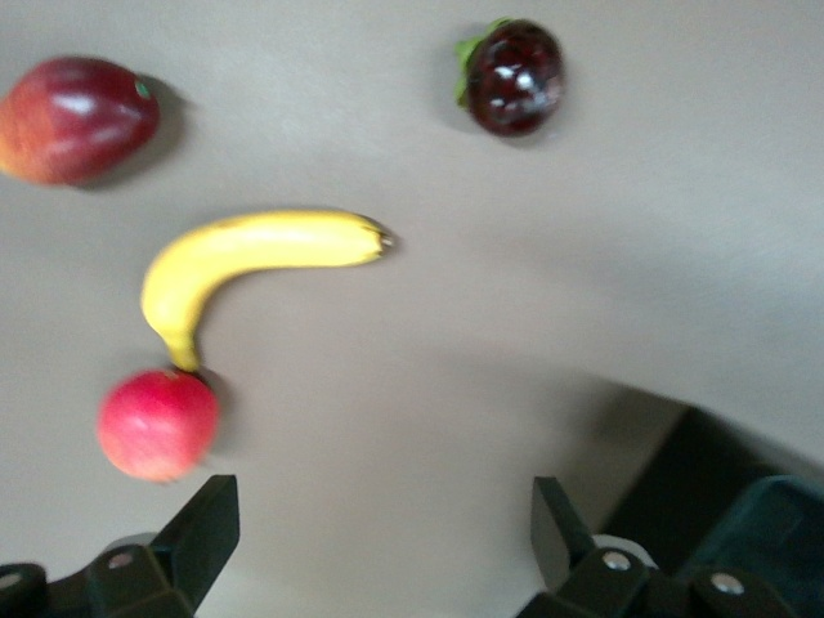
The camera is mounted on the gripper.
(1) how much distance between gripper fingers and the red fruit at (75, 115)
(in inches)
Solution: Around 11.7 inches, I'd say.
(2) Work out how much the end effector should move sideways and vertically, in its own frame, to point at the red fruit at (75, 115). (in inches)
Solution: Go 7.6 inches left and 6.7 inches up.
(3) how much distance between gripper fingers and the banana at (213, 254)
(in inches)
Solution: Around 9.0 inches, I'd say.
